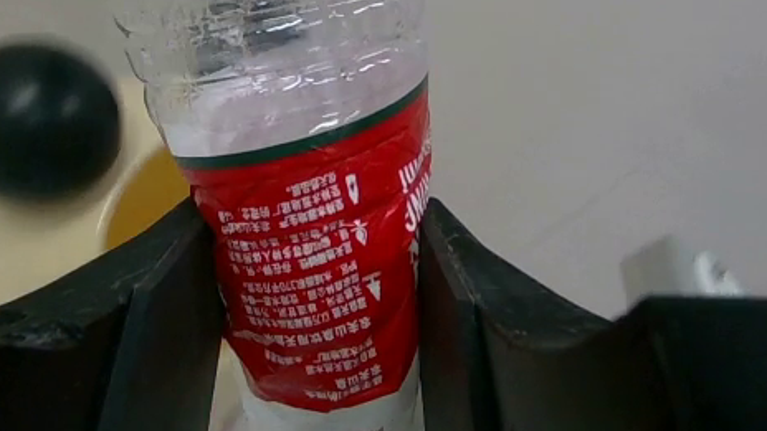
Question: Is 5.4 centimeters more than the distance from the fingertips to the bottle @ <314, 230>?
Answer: Yep

